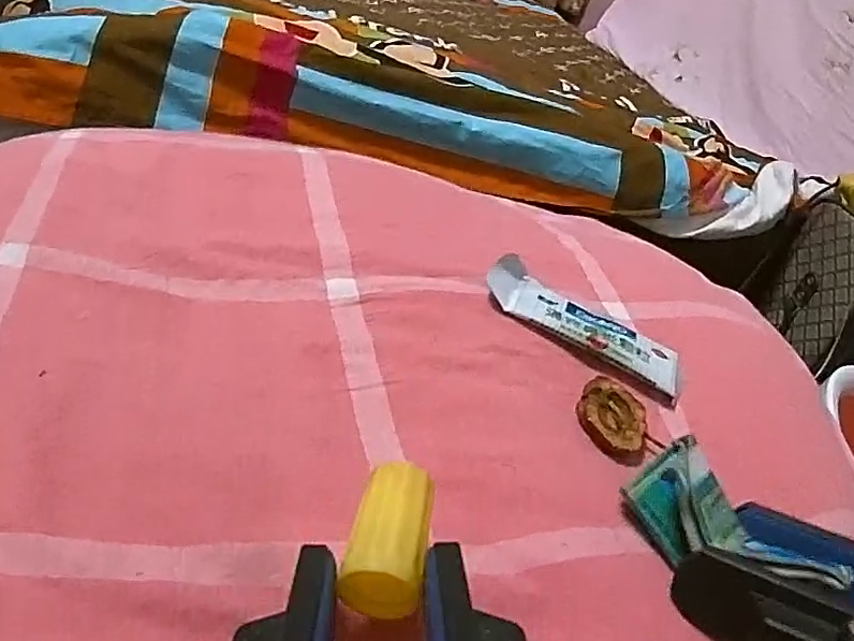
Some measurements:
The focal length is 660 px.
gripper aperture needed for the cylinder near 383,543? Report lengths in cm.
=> Roughly 1.5 cm.
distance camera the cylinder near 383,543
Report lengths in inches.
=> Roughly 4.5 in.
